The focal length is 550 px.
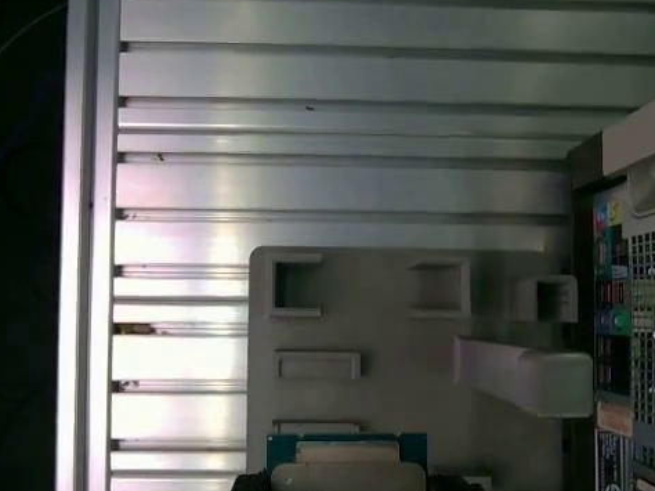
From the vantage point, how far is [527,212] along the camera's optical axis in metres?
0.394

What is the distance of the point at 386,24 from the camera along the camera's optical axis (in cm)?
40.6

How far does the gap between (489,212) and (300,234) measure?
135mm

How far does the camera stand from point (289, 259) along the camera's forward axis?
0.340 metres

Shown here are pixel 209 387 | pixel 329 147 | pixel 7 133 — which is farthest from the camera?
pixel 7 133

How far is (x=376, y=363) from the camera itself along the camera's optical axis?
37.0cm

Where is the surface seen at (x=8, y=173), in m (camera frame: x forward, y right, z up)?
(1.179, -0.692, 0.156)

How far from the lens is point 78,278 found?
1.217 ft

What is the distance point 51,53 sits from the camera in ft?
3.991

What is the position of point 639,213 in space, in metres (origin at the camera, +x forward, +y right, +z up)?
(0.329, 0.186, 0.019)

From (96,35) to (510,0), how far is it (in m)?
0.300

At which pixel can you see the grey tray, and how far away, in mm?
(400,314), 375 mm

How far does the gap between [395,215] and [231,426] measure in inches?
7.35

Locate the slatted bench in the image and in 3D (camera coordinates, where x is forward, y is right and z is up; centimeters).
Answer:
(330,86), at (39.8, 0.2, 11.3)

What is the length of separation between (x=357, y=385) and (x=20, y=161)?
1.104 meters

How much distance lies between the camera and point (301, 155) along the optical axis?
39.2 centimetres

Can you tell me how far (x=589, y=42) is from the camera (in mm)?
412

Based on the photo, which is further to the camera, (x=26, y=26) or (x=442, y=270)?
(x=26, y=26)

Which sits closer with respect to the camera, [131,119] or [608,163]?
[608,163]
